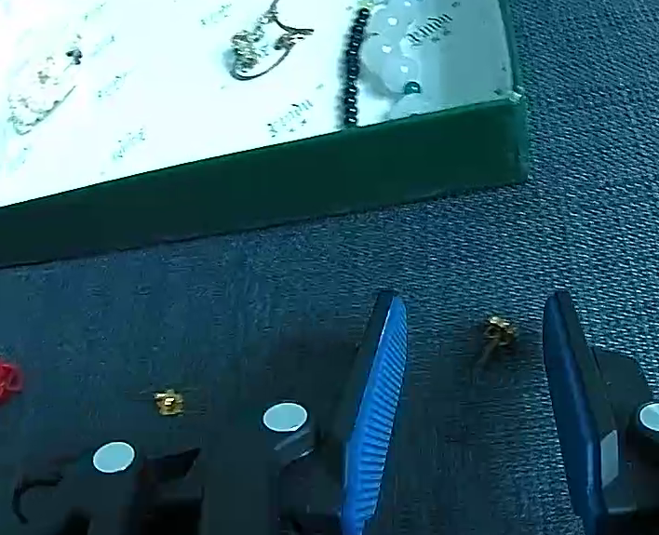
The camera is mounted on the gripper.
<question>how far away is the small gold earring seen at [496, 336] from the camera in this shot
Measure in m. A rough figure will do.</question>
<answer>0.13</answer>
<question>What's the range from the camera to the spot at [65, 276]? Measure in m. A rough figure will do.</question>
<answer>0.20</answer>
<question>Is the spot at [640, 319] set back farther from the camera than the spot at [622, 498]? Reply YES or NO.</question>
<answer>YES</answer>
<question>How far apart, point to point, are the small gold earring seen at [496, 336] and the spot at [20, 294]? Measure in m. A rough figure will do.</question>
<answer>0.18</answer>
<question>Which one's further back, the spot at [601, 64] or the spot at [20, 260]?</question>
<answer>spot at [20, 260]</answer>
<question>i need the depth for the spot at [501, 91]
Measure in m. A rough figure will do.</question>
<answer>0.16</answer>
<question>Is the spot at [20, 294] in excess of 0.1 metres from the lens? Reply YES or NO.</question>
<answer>YES</answer>
